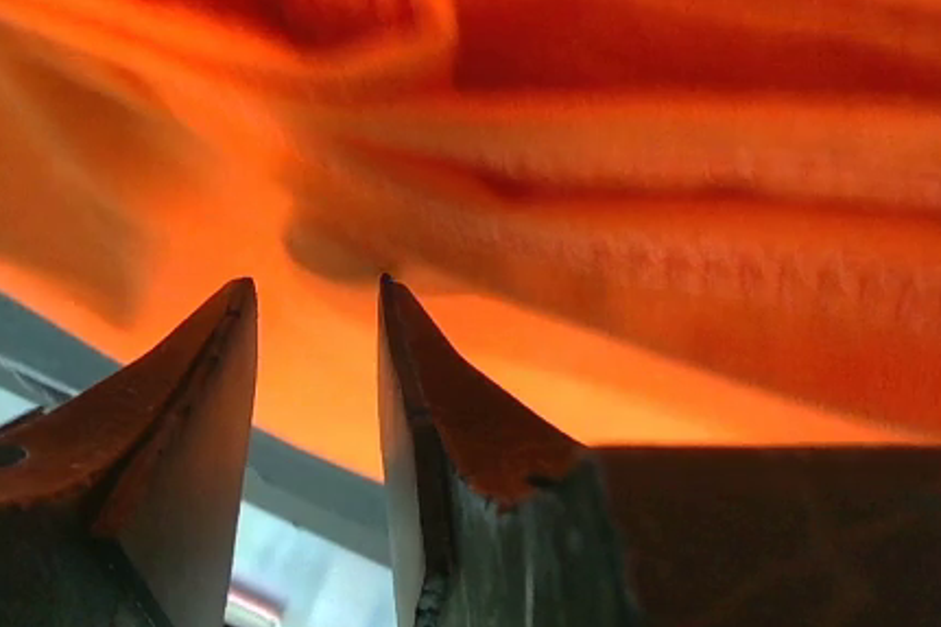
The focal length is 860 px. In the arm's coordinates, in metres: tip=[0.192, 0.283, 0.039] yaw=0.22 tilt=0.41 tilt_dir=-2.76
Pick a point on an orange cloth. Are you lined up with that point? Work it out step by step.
Orange cloth: at (592, 1)
Spot straight below the gripper: (328, 272)
Offset right in the picture ≈ 0.030 m
Offset up in the picture ≈ 0.063 m
Picture right, in the arm's axes = (cos(yaw), sin(yaw)) = (cos(0.22), sin(0.22)) = (0.976, 0.218)
Picture up, in the arm's axes = (-sin(yaw), cos(yaw)) = (-0.218, 0.976)
Move = offset right · picture right + offset up · picture up = 0.030 · (0.976, 0.218) + 0.063 · (-0.218, 0.976) = (0.016, 0.068) m
Goal = tip + move = (0.192, 0.283) + (0.016, 0.068) = (0.208, 0.351) m
Length of the move = √(0.016² + 0.068²) = 0.070 m
Lined up (within 0.02 m)? 0.070 ≥ 0.02, so no
